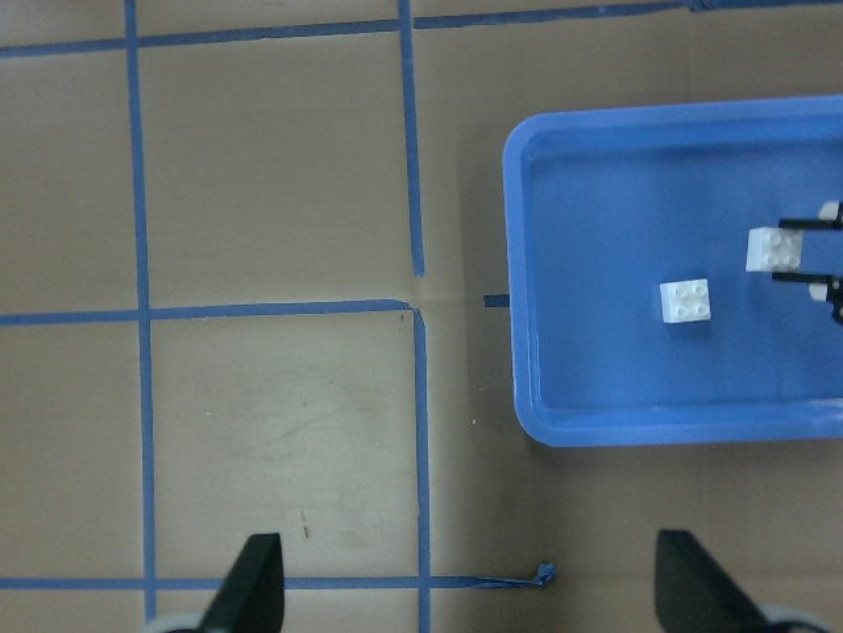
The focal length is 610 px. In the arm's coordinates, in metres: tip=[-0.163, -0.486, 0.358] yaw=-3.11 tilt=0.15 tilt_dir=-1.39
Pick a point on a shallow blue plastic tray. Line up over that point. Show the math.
Shallow blue plastic tray: pixel (627, 201)
Where the gripper would land: (453, 402)
Offset right in the picture ≈ 0.151 m
Offset up in the picture ≈ 0.169 m
Picture right, in the arm's axes = (cos(yaw), sin(yaw)) = (cos(-3.11), sin(-3.11)) = (-1.000, -0.032)
Picture up, in the arm's axes = (-sin(yaw), cos(yaw)) = (0.032, -1.000)
Move = offset right * picture right + offset up * picture up = 0.151 * (-1.000, -0.032) + 0.169 * (0.032, -1.000) = (-0.146, -0.174) m
Target = tip + move = (-0.163, -0.486) + (-0.146, -0.174) = (-0.309, -0.660) m
Length of the move = sqrt((-0.146)^2 + (-0.174)^2) = 0.227 m
Lined up before the move (within 0.02 m)? 0.227 >= 0.02, so no
